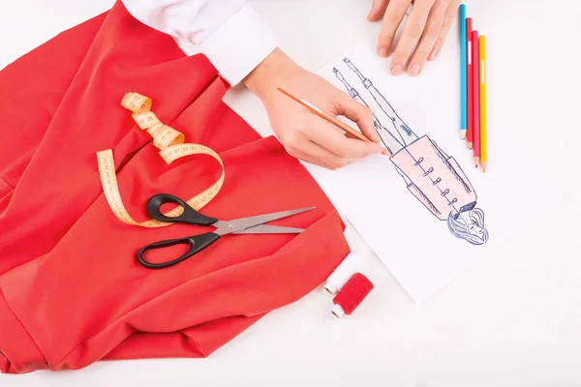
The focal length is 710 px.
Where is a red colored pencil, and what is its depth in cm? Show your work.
Position in the image: (475, 98)
Endpoints: (475, 31), (476, 167)
Apparent size = sqrt((476 - 475)**2 + (167 - 31)**2) = 136 px
Real size ~ 17.7 cm
Depth = focal length * real size / apparent size = 710 * 17.7 / 136 = 92.4 cm
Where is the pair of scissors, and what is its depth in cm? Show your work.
Position in the image: (207, 221)
Endpoints: (139, 250), (314, 207)
Apparent size = sqrt((314 - 139)**2 + (250 - 207)**2) = 180 px
Real size ~ 21.0 cm
Depth = focal length * real size / apparent size = 710 * 21.0 / 180 = 82.8 cm
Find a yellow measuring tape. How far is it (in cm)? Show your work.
Position in the image: (167, 152)
Endpoints: (147, 97), (159, 226)
Apparent size = sqrt((159 - 147)**2 + (226 - 97)**2) = 130 px
Real size ~ 15.7 cm
Depth = focal length * real size / apparent size = 710 * 15.7 / 130 = 85.7 cm
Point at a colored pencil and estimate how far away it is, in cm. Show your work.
Position in the image: (482, 101)
Endpoints: (482, 35), (484, 172)
Apparent size = sqrt((484 - 482)**2 + (172 - 35)**2) = 137 px
Real size ~ 18.1 cm
Depth = focal length * real size / apparent size = 710 * 18.1 / 137 = 93.8 cm
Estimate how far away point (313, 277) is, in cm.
83.0
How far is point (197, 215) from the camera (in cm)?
83.1
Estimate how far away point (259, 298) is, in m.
0.81
